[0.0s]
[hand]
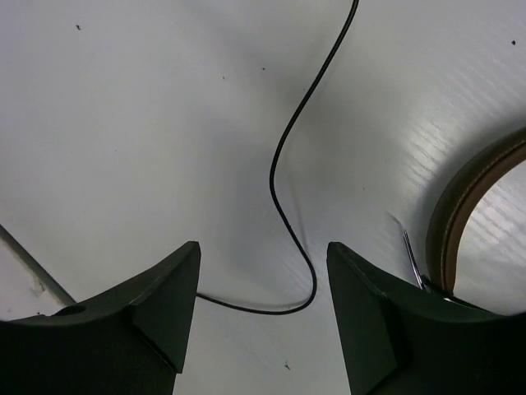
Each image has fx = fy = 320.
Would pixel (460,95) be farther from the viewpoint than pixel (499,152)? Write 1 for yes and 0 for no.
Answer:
1
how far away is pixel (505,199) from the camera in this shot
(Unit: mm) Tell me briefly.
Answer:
It's about 175mm away.
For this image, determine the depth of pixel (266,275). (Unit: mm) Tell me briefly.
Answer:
The camera is 231mm from pixel (266,275).
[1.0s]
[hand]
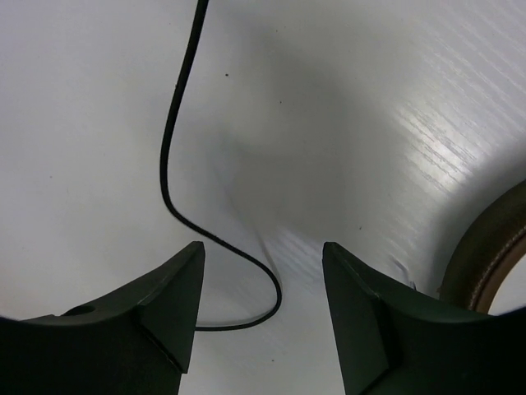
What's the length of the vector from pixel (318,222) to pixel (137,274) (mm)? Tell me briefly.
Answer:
The distance is about 121mm.
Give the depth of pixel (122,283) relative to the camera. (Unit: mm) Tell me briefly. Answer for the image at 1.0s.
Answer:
The camera is 207mm from pixel (122,283).
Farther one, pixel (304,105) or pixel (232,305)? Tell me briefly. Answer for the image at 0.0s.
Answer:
Probably pixel (232,305).
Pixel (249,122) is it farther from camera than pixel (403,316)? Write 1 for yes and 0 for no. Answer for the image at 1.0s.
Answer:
1
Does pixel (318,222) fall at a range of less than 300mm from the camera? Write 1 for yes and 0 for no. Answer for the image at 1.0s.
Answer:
1
